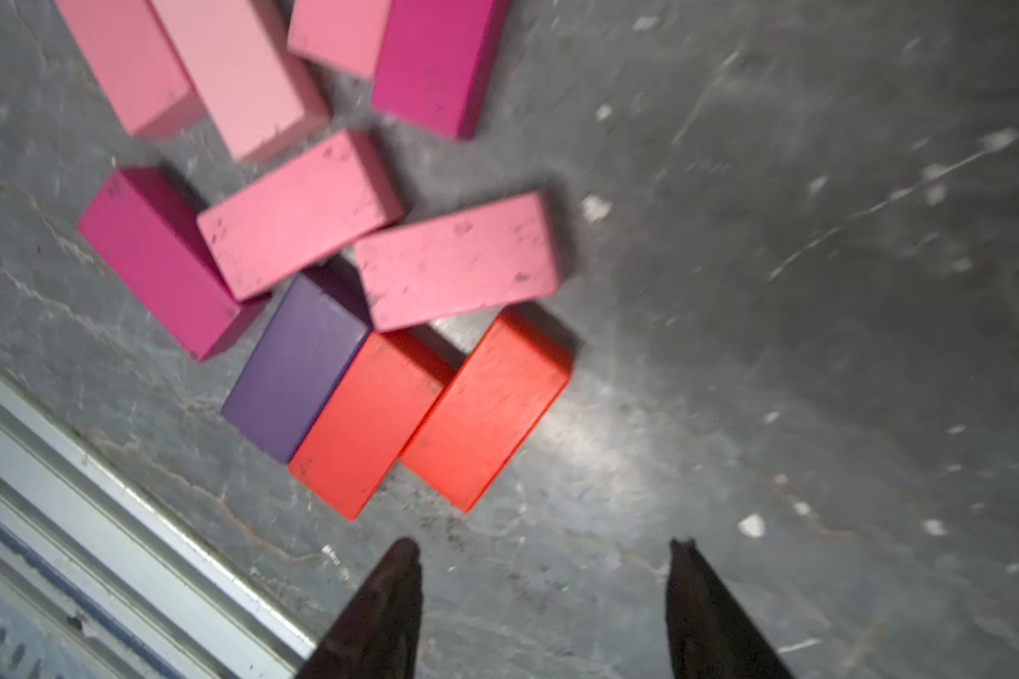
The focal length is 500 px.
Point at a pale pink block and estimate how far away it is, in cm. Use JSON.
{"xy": [474, 260], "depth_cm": 15.2}
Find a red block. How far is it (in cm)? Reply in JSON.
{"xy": [394, 381], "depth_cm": 16.3}
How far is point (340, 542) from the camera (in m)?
0.20
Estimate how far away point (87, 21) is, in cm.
15.7
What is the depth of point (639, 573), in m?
0.18
